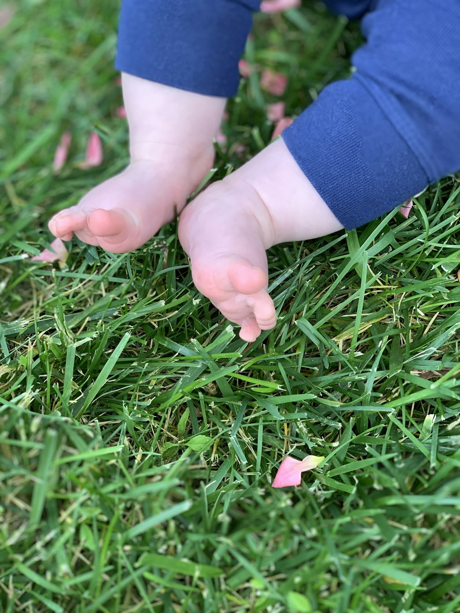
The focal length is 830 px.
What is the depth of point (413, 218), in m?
0.475
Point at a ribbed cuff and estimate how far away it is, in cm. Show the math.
Pixel: (354, 155)
Edge pixels: (316, 101), (392, 208)
Apparent size = √((392 − 316)² + (208 − 101)²) = 131 px
Actual size ≈ 7.3 cm
Distance from the camera = focal length × actual size ÷ apparent size = 830 × 7.3 ÷ 131 = 46.3 cm
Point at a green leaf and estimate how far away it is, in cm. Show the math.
Pixel: (180, 566)
Edge pixels: (141, 558), (222, 574)
Apparent size = √((222 − 141)² + (574 − 558)²) = 83 px
Actual size ≈ 4.0 cm
Distance from the camera = focal length × actual size ÷ apparent size = 830 × 4.0 ÷ 83 = 40.0 cm
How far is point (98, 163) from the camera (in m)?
0.607
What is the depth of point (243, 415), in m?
0.451
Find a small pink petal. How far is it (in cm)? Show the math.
Pixel: (294, 470)
Edge pixels: (272, 484), (323, 455)
Apparent size = √((323 − 272)² + (484 − 455)²) = 59 px
Actual size ≈ 3.1 cm
Distance from the camera = focal length × actual size ÷ apparent size = 830 × 3.1 ÷ 59 = 43.6 cm
